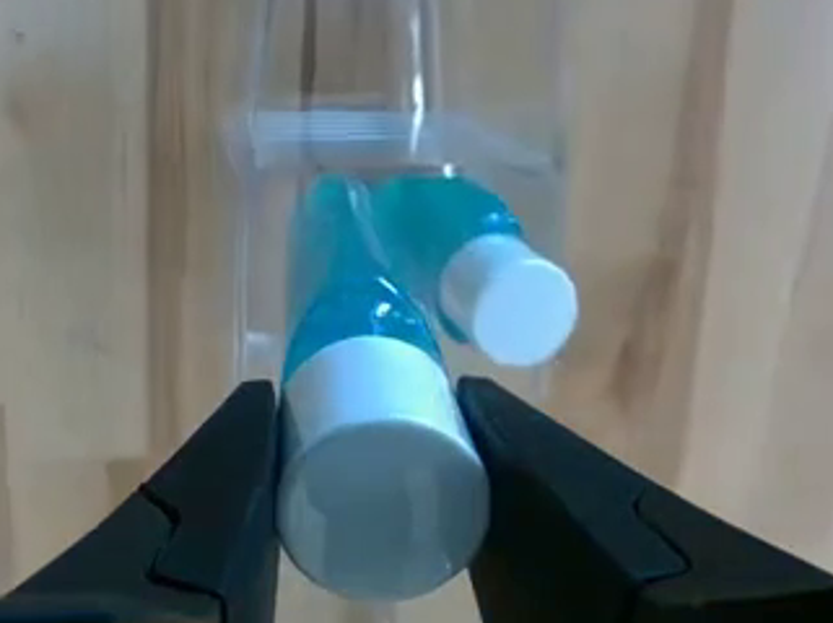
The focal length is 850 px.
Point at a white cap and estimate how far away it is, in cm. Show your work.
Location: (385, 491)
Edge pixels: (382, 338), (382, 598)
Apparent size = 598 − 338 = 260 px
Real size ≈ 2.8 cm
Depth = focal length × real size / apparent size = 850 × 2.8 / 260 = 9.2 cm
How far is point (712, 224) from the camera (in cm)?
26.5
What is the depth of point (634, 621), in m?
0.061
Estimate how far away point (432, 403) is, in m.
0.088
